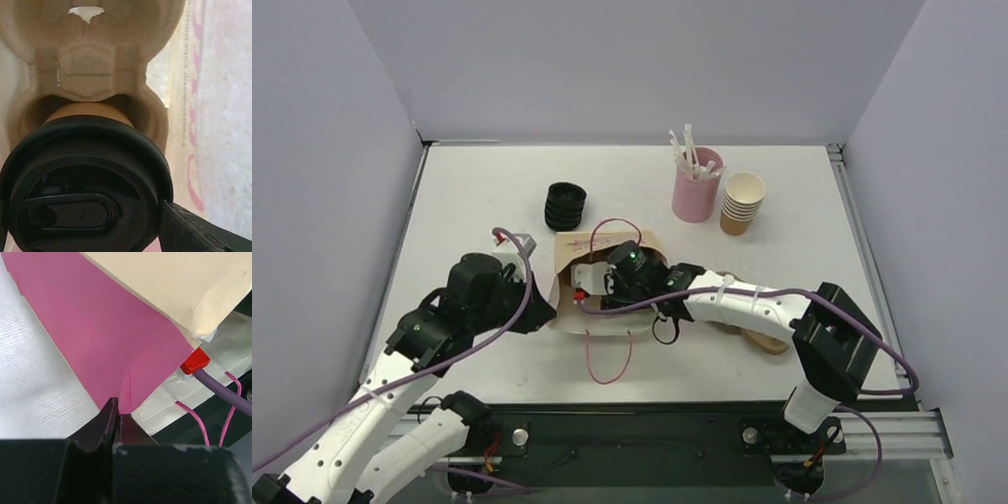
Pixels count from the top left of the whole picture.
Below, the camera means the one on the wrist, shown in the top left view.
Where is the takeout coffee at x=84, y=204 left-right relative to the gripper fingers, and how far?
Right 0.4 cm
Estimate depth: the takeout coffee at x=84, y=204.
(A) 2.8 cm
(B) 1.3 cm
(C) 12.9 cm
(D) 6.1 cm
(C) 12.9 cm
